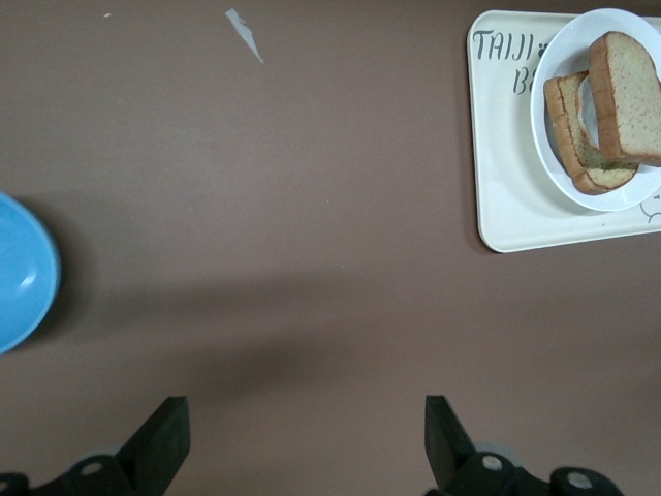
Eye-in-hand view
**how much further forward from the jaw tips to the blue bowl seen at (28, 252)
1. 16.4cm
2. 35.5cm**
1

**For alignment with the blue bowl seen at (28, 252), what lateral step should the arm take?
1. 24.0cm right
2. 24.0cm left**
2

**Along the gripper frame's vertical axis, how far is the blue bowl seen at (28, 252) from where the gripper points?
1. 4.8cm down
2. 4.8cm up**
2

